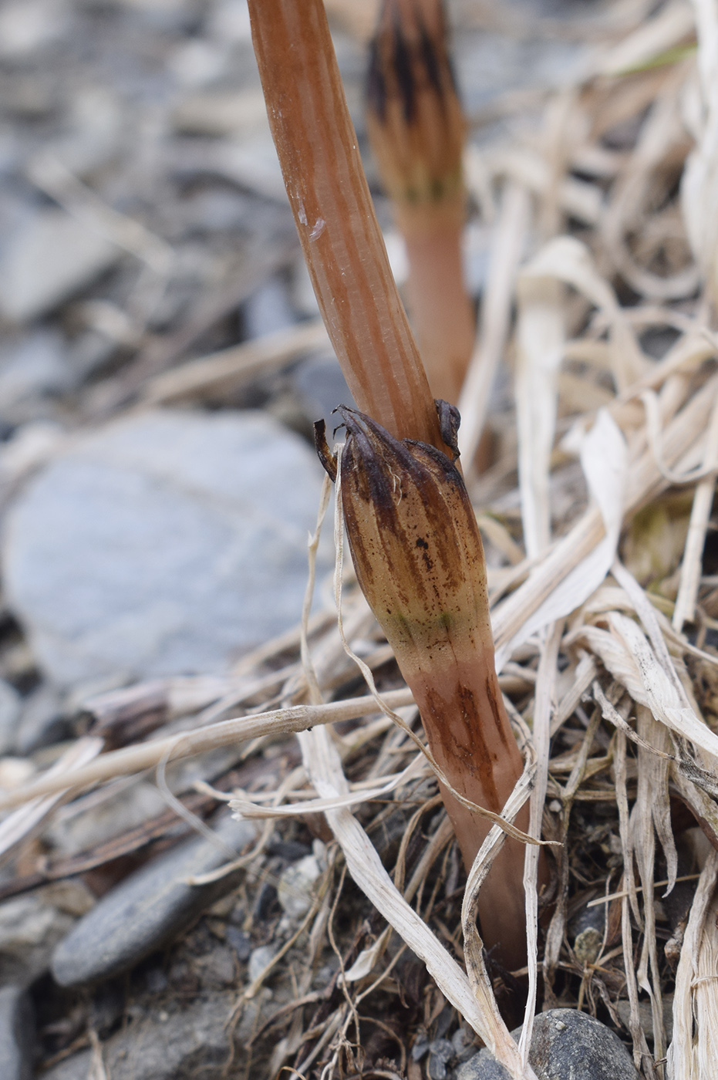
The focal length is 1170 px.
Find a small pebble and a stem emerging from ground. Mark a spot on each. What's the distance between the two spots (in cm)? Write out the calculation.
Small pebble: at (147, 909), depth ~ 9.1 cm
Stem emerging from ground: at (439, 636), depth ~ 7.1 cm
Offset across the image ~ 3.1 cm
Depth offset = 9.1 - 7.1 = 2.0 cm
Straight-line distance = sqrt(offset across the image**2 + depth offset**2) = sqrt(3.1**2 + 2.0**2) = 3.7 cm
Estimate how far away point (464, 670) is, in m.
0.07
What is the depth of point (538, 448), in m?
0.11
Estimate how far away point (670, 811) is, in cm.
8.0
